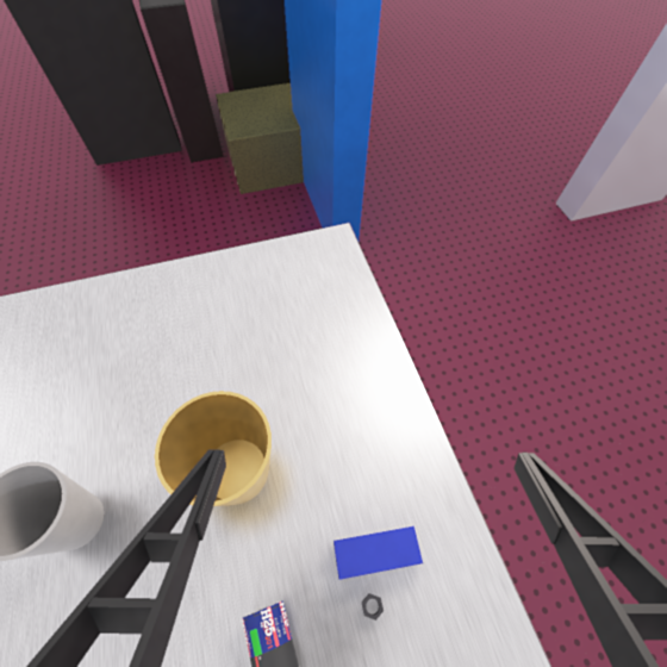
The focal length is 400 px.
What's the depth to the spot at [624, 225]? Measure in centimeters. Number only.
171.0

Between the cup near [219, 430] and the nut near [379, 610], what's closest to the camera?
nut

The battery near [269, 637] vs the spot at [375, 479]: is the first one nearer the camera?
Yes

In this picture, how far from the camera is the block near [376, 552]? Measure in centimeters. Number only.
33.3

